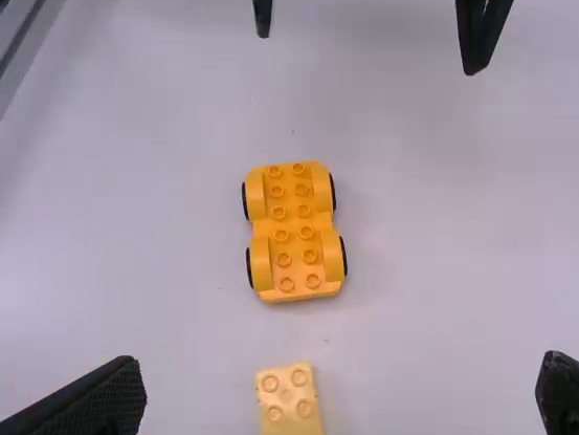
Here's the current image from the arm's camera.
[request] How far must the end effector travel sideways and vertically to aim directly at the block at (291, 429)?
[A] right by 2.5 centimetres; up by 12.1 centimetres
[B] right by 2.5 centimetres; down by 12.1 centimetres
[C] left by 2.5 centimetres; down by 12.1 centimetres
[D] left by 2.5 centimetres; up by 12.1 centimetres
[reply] C
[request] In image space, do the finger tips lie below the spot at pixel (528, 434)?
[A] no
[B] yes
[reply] A
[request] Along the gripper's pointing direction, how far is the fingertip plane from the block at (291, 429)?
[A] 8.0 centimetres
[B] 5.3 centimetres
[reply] A
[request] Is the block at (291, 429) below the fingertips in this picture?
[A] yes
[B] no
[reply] A
